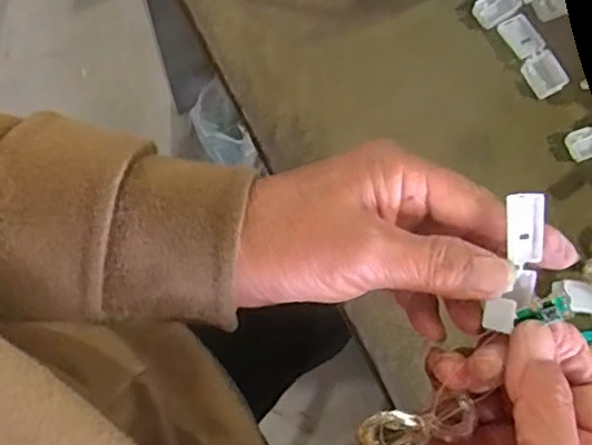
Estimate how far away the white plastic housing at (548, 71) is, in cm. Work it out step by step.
Edges: (531, 55), (556, 93)
Actual size ≈ 2.8 cm
Size in the image = √((556 − 531)² + (93 − 55)²) = 45 px
Focal length ≈ 630 px
Depth = focal length × actual size ÷ size in the image = 630 × 2.8 ÷ 45 = 39.2 cm
